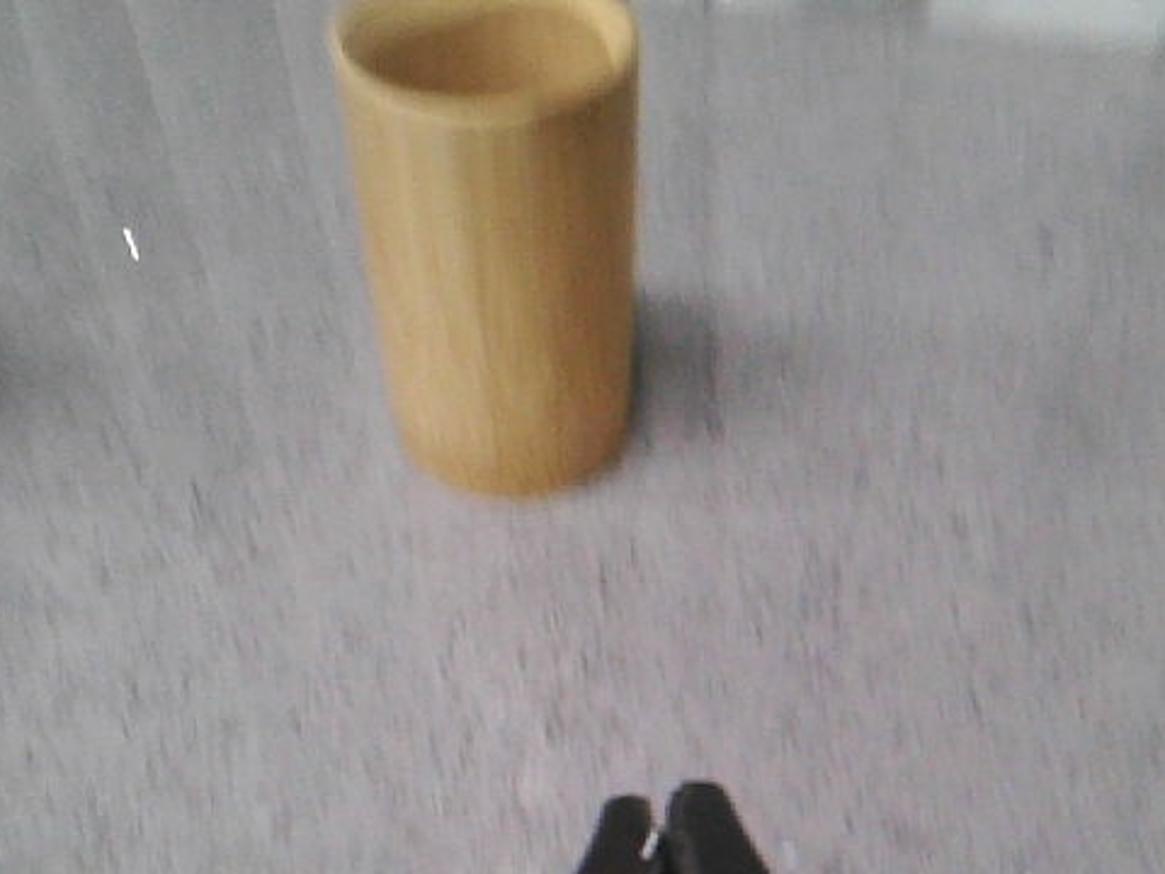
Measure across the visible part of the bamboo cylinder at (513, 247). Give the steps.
Physical span ~ 7.7 cm
Edges: (365, 247), (634, 247)
Span in pixels = 634 - 365 = 269 px
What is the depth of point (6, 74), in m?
0.55
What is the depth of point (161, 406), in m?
0.41
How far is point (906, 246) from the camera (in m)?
0.50
